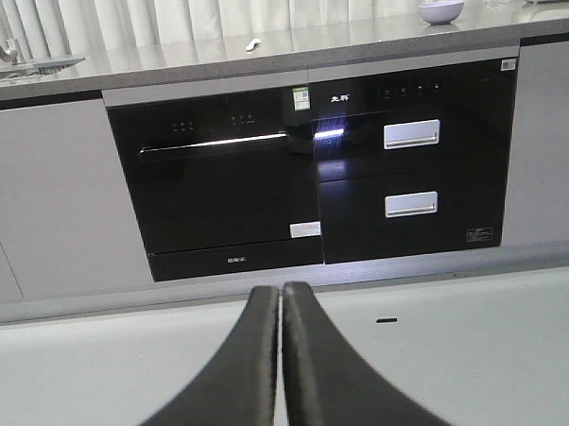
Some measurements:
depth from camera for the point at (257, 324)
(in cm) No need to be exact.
10
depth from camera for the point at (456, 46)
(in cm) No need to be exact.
128
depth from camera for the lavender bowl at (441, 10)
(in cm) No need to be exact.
137
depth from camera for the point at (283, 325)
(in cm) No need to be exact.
12
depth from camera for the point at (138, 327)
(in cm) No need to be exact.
157
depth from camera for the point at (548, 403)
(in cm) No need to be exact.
115
